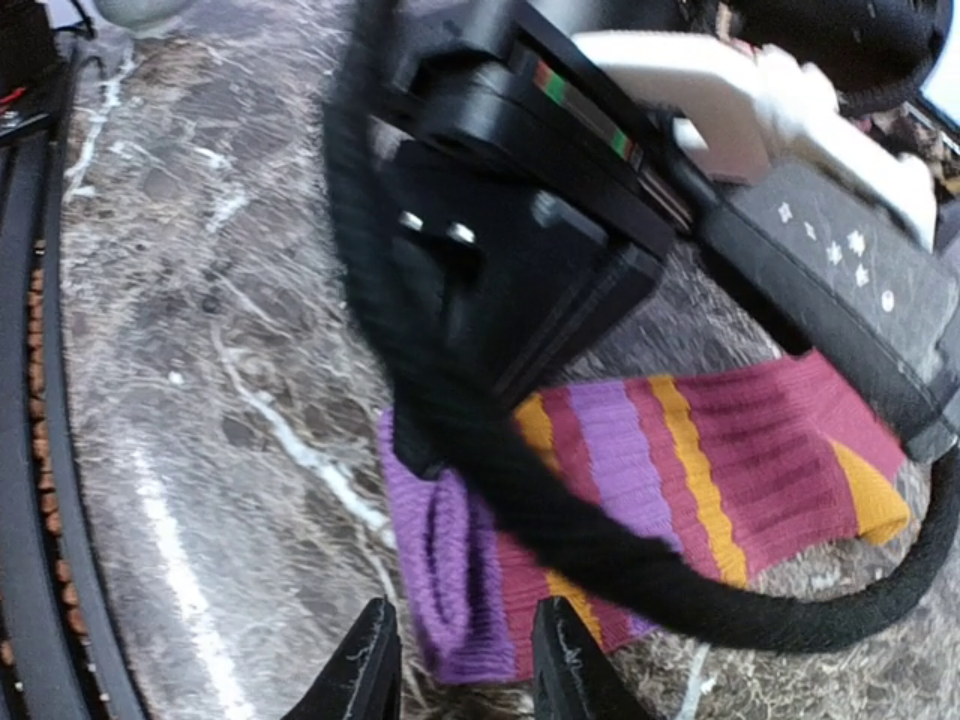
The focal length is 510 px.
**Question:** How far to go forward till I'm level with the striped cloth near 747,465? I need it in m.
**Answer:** The striped cloth near 747,465: 0.060m.

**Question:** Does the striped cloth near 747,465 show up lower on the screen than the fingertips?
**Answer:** No.

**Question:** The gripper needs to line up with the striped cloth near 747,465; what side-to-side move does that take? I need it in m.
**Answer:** Close to 0.093m to the right.

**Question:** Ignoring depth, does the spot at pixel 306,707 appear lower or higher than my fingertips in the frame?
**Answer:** In the frame, the spot at pixel 306,707 appears lower than the fingertips.

